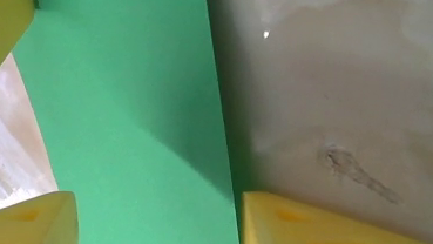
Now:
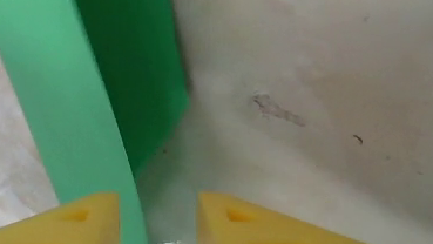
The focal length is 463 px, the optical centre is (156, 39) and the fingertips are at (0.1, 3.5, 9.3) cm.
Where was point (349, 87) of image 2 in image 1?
out of view
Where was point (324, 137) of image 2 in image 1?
[422, 225]
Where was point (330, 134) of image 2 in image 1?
out of view
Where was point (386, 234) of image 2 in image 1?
out of view
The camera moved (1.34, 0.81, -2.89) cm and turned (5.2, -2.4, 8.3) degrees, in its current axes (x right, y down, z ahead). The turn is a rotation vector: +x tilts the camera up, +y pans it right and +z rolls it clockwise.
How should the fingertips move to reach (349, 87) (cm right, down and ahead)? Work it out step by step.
In image 1: out of view, so can't triangulate
Estimated depth ≈ 8.6 cm
Right of the camera = (x - centre x) × depth / focal length = (349 - 156) × 8.6 / 463 = 3.6 cm
Down from the camera = (y - centre y) × depth / focal length = (87 - 39) × 8.6 / 463 = 0.9 cm
From the fingertips = (right, down, depth) - fingertips = (3.6, 0.9, 8.6) - (0.1, 3.5, 9.3) = (3.5, -2.6, -0.7) cm
Between the fingers? no
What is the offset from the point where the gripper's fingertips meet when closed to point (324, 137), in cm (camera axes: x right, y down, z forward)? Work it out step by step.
In image 1: (422, 225)
Lens distortion: small
Corrected for the turn = (422, 225) rotated by (-5.2, 2.4, -8.3) degrees = (489, 236)
Parallax in x = 489 - 324 = 165 px
Pixels from centre = 489 - 156 = 333 px
Depth = (focal length × move right - pixels from centre × move ahead) / parallax = (463 × 1.34 - 333 × (-2.89)) / 165 = (620.42 - (-962.37)) / 165 = 1582.79 / 165 = 9.6 cm
Right of the camera = (x - centre x) × depth / focal length = (324 - 156) × 9.6 / 463 = 3.5 cm
Down from the camera = (y - centre y) × depth / focal length = (137 - 39) × 9.6 / 463 = 2.0 cm
From the fingertips = (right, down, depth) - fingertips = (3.5, 2.0, 9.6) - (0.1, 3.5, 9.3) = (3.4, -1.5, 0.3) cm
Between the fingers? maybe
